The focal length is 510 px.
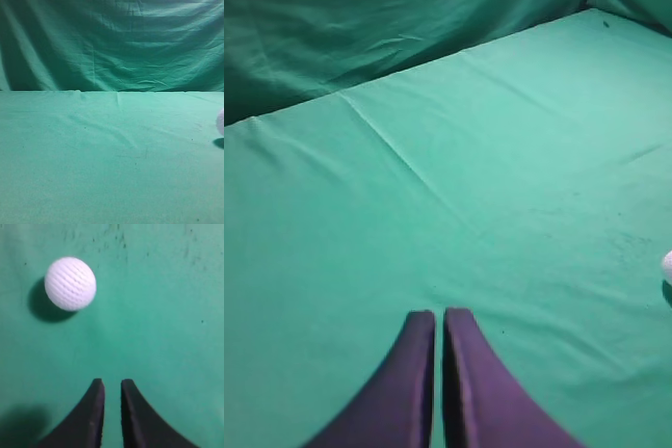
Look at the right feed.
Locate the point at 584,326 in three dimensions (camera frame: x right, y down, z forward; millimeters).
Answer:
(124, 93, 470)

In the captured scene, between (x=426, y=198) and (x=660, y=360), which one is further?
(x=426, y=198)

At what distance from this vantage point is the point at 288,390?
425 millimetres

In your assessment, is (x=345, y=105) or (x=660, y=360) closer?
(x=660, y=360)

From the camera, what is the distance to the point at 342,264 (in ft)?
1.708

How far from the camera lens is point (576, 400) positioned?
0.421 metres

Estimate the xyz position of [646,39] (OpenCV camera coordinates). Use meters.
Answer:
(0.336, -0.314, 0.878)

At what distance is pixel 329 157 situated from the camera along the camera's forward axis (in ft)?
2.119

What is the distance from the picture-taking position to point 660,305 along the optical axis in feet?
1.600

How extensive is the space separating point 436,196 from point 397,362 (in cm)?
50.6

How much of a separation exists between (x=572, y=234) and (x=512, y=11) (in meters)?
0.514

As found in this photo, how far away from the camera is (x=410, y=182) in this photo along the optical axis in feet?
2.008

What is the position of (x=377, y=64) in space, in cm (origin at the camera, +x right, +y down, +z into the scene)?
(-11.3, -25.5, 80.9)

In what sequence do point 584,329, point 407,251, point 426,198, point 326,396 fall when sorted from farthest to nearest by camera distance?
point 426,198 → point 407,251 → point 584,329 → point 326,396

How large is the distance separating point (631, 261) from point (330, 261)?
12.06 inches

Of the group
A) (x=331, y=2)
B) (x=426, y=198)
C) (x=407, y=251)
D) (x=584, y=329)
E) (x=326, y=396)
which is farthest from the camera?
(x=331, y=2)

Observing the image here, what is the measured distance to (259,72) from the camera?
708 millimetres

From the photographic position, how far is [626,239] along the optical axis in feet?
1.792

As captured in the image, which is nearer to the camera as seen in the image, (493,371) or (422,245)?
(493,371)

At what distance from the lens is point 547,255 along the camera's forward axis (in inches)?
20.84

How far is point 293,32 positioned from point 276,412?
1.692 feet

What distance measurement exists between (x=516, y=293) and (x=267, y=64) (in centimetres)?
48.0

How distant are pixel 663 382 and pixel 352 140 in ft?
1.490
